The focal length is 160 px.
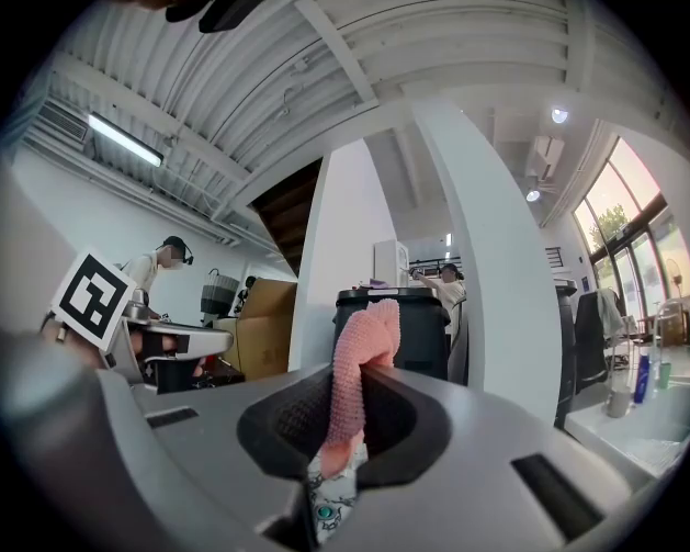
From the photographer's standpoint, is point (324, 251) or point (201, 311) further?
point (201, 311)

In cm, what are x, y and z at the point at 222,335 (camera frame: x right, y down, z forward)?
(-14.1, 6.7, 15.9)

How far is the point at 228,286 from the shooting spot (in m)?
1.561

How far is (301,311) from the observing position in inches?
35.32

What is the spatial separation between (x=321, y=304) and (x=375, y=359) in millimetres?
926

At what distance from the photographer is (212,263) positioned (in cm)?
270.1

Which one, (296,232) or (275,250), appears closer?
(296,232)

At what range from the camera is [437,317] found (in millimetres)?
645

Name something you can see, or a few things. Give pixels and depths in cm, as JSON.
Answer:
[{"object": "cloth", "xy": [365, 348], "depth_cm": 9.8}]

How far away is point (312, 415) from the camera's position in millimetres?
74

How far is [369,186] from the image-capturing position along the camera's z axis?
2181 mm

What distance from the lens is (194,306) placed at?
2.312m

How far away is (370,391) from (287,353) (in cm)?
103.5

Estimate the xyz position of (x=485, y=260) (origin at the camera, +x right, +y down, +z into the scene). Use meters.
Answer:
(0.351, -0.041, 0.339)

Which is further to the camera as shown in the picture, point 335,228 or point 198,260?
point 198,260

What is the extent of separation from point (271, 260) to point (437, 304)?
3919 millimetres

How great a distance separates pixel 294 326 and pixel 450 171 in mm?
1005

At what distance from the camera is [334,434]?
0.273ft
